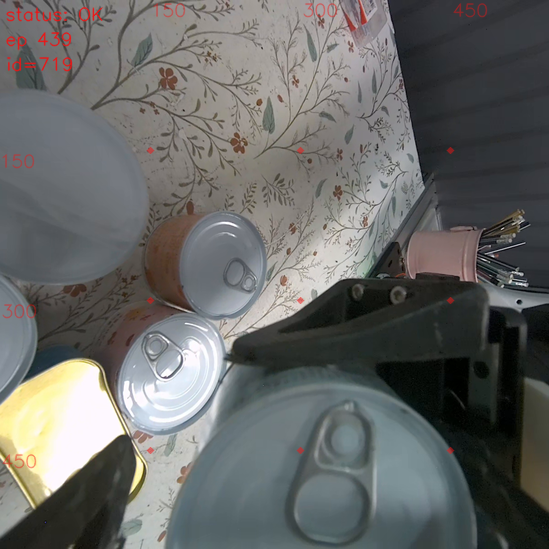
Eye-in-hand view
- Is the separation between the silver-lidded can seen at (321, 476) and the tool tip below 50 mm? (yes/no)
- yes
